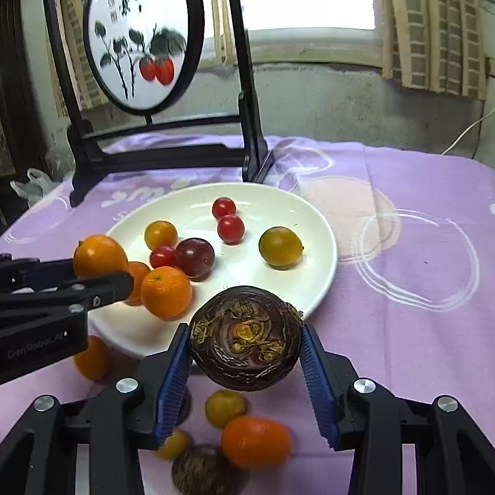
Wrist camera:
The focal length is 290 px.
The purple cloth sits twenty-two centimetres from the camera.
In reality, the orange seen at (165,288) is five centimetres wide.
